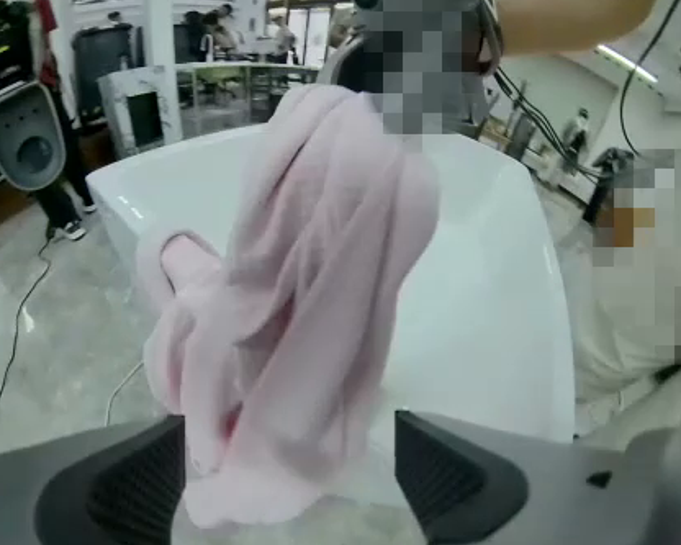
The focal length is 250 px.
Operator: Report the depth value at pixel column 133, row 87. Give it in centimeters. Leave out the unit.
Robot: 128
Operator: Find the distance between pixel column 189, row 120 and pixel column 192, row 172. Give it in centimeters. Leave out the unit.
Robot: 274
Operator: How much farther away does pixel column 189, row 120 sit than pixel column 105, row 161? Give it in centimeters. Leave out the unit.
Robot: 58
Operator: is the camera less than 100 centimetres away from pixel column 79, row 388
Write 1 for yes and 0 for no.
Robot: 1
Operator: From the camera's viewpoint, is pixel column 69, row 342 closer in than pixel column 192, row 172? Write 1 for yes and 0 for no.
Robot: 0
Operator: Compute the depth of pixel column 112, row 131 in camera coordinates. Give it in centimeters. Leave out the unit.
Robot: 148
